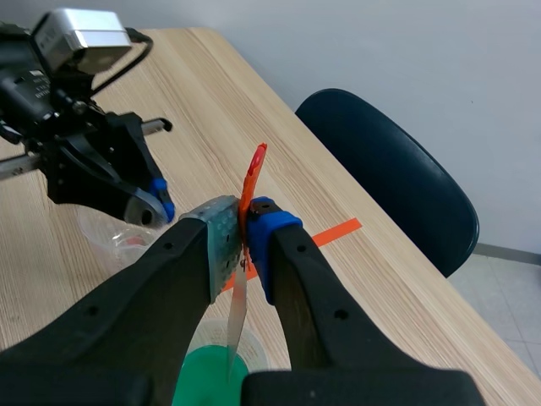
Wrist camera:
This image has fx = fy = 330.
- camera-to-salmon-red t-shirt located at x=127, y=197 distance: No salmon-red t-shirt visible
- distance the point at x=299, y=135 to the dark blue chair located at x=389, y=178: 7.4 inches
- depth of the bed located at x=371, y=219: No bed in view
